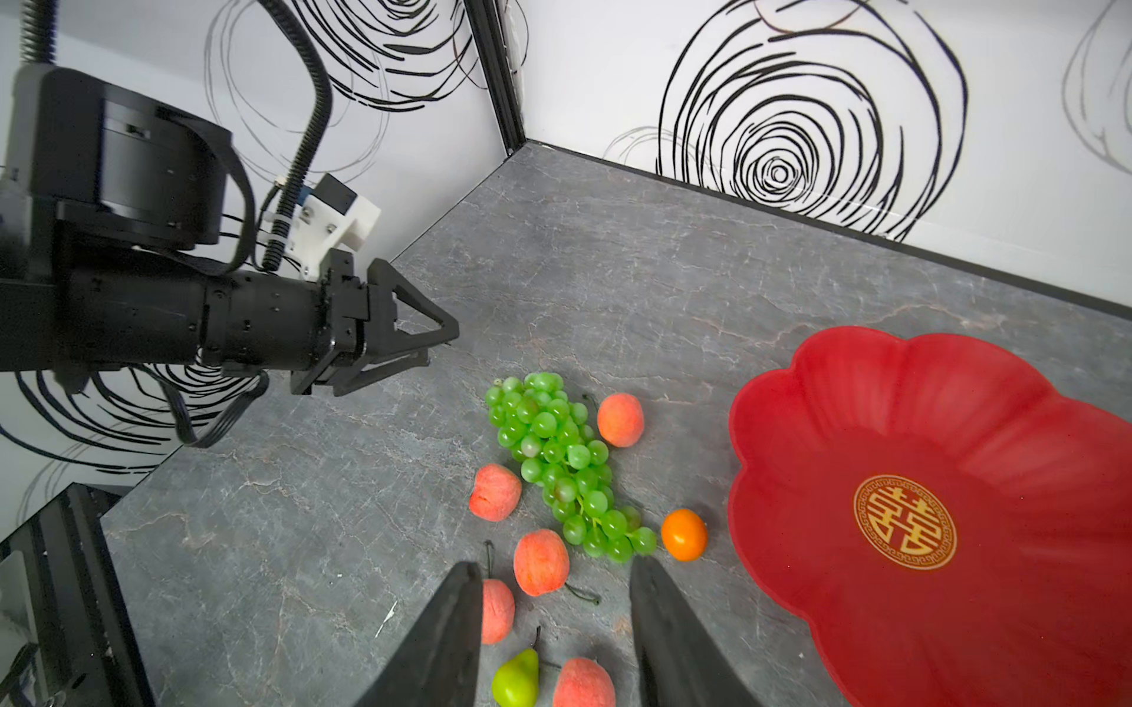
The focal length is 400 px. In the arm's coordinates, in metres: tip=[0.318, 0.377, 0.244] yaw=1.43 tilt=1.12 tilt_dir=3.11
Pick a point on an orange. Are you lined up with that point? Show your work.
Orange: pixel (681, 531)
Going straight down, the gripper lands at: (619, 635)
Offset right in the image ≈ 0.052 m
Offset up in the image ≈ 0.056 m
Image right, in the arm's axes = (cos(yaw), sin(yaw)) = (cos(1.43), sin(1.43)) = (0.140, 0.990)
Image up, in the arm's axes = (-sin(yaw), cos(yaw)) = (-0.990, 0.140)
Move = offset right × image right + offset up × image up = 0.052 × (0.140, 0.990) + 0.056 × (-0.990, 0.140) = (-0.048, 0.059) m
Goal = tip + move = (0.318, 0.377) + (-0.048, 0.059) = (0.270, 0.436) m
Distance to move = √((-0.048)² + 0.059²) = 0.076 m
Lined up (within 0.02 m)? 0.076 ≥ 0.02, so no
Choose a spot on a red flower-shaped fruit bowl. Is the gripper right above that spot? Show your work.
Red flower-shaped fruit bowl: pixel (929, 511)
Going straight down, the gripper lands at: (619, 635)
Offset right in the image ≈ 0.228 m
Offset up in the image ≈ 0.066 m
Image right, in the arm's axes = (cos(yaw), sin(yaw)) = (cos(1.43), sin(1.43)) = (0.140, 0.990)
Image up, in the arm's axes = (-sin(yaw), cos(yaw)) = (-0.990, 0.140)
Move = offset right × image right + offset up × image up = 0.228 × (0.140, 0.990) + 0.066 × (-0.990, 0.140) = (-0.033, 0.235) m
Goal = tip + move = (0.318, 0.377) + (-0.033, 0.235) = (0.285, 0.612) m
Distance to move = √((-0.033)² + 0.235²) = 0.237 m
Lined up (within 0.02 m)? 0.237 ≥ 0.02, so no
